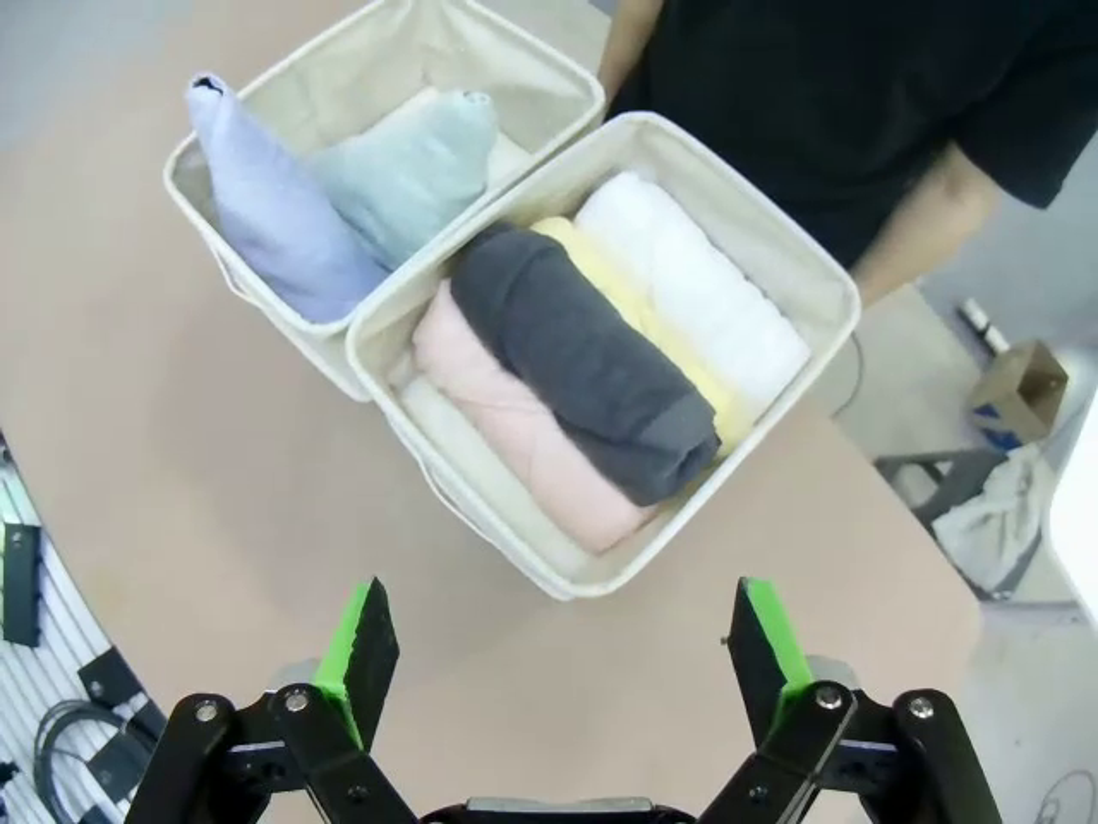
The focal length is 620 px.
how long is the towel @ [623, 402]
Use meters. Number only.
0.200
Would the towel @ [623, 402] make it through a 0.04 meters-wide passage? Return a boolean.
false
